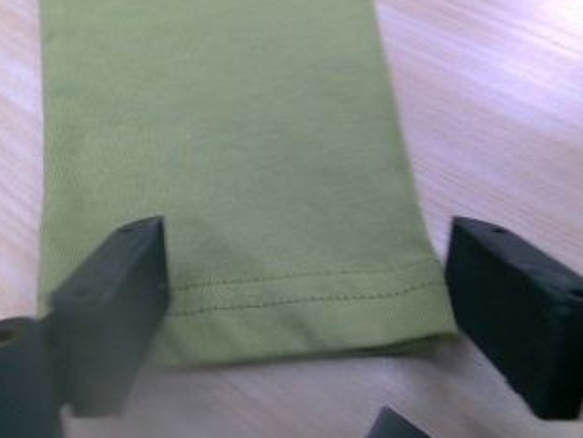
Estimate how far from the lens point (285, 421) is.
Answer: 96 mm
how far away is point (576, 148) from the camera in this shot
Answer: 127 mm
Give the depth of point (174, 369) relative to the camera.
Answer: 100 mm
Give me the range from the camera to point (506, 123).
Answer: 129 mm
Say the depth of point (183, 321).
Answer: 98 mm
